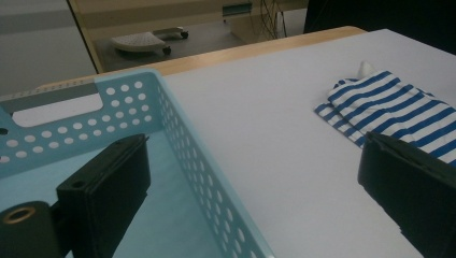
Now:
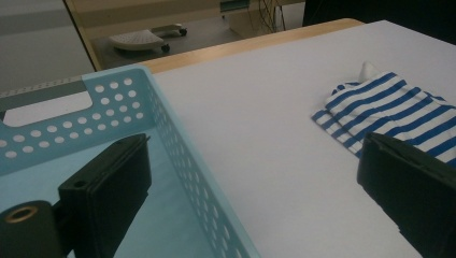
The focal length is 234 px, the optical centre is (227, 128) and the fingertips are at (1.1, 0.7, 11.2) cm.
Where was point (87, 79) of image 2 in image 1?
[99, 81]
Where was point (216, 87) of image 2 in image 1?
[222, 91]
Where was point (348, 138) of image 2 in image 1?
[348, 128]
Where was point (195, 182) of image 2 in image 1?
[207, 184]
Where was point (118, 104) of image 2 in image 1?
[128, 107]
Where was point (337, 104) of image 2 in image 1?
[338, 97]
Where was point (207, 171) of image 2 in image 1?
[220, 173]
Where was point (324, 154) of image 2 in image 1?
[326, 145]
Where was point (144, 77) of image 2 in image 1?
[155, 81]
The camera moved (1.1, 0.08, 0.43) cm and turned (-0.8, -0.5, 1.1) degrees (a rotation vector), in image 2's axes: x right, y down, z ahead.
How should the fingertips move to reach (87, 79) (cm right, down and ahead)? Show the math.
In image 1: (99, 81)
Lens distortion: small
Without the rotation = (99, 81) rotated by (0.8, 0.5, -1.1) degrees = (100, 80)
Parallax in x = 100 - 87 = 13 px
Pixels from centre = 100 - 227 = -127 px
Depth = (focal length * move right - pixels from centre * move ahead) / parallax = (234 * 1.1 - (-127) * 0.43) / 13 = (257.4 - (-54.61)) / 13 = 312.01 / 13 = 24.0 cm
Right of the camera: about -14.5 cm
Down from the camera: about -5.1 cm
From the fingertips = (right, down, depth) - fingertips = (-14.5, -5.1, 24.0) - (1.1, 0.7, 11.2) = (-15.6, -5.8, 12.8) cm
Between the fingers? no
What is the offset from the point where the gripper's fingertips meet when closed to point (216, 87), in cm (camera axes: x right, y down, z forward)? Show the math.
In image 1: (222, 91)
Lens distortion: small
Without the rotation = (222, 91) rotated by (0.8, 0.5, -1.1) degrees = (223, 88)
Parallax in x = 223 - 216 = 7 px, too small to triangulate
Depth: about 36.8 cm
Right of the camera = (x - centre x) * depth / focal length = (216 - 227) * 36.8 / 234 = -1.7 cm
Down from the camera = (y - centre y) * depth / focal length = (87 - 128) * 36.8 / 234 = -6.4 cm
From the fingertips = (right, down, depth) - fingertips = (-1.7, -6.4, 36.8) - (1.1, 0.7, 11.2) = (-2.8, -7.1, 25.6) cm
Between the fingers? no
